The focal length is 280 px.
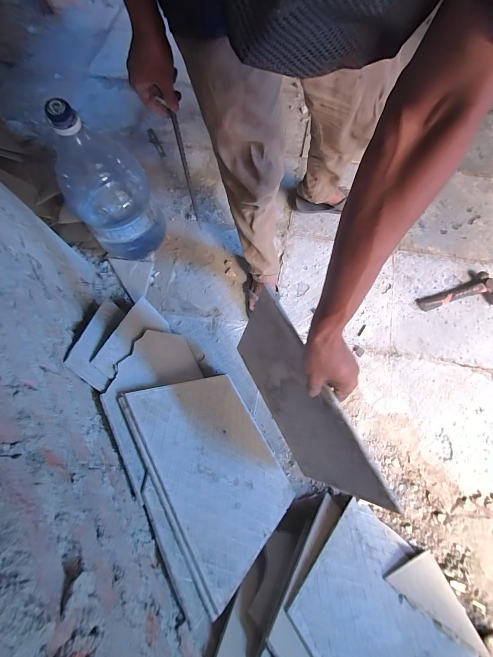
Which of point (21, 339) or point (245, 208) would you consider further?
point (245, 208)

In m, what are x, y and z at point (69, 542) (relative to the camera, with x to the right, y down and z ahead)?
(-0.195, 0.235, 0.308)

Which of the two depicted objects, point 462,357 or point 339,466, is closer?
point 339,466

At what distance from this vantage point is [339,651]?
484mm

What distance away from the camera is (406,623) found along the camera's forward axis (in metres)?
0.585

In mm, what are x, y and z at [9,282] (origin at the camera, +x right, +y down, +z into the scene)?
(-436, -85, 516)

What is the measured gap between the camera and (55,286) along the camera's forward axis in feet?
2.289

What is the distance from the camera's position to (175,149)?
3.823ft

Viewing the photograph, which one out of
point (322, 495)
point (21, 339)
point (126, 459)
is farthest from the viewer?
point (322, 495)

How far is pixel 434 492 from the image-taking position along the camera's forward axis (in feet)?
2.475

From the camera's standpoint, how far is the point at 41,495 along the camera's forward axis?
305 mm

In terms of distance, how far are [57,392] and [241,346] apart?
0.438 metres

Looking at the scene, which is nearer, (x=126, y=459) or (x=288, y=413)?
(x=126, y=459)

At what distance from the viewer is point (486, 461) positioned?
30.21 inches

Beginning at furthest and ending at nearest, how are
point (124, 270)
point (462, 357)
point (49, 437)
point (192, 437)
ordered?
point (124, 270)
point (462, 357)
point (192, 437)
point (49, 437)

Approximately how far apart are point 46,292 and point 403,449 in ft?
3.298

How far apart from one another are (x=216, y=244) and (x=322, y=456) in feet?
2.653

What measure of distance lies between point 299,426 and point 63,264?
0.771 metres

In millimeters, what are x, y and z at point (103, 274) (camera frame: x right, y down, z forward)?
(-519, -194, 1012)

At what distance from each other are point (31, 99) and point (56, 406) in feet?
5.463

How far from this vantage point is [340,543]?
629 mm

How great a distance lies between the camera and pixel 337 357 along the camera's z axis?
1.250 feet

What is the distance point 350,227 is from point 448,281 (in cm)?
86.0
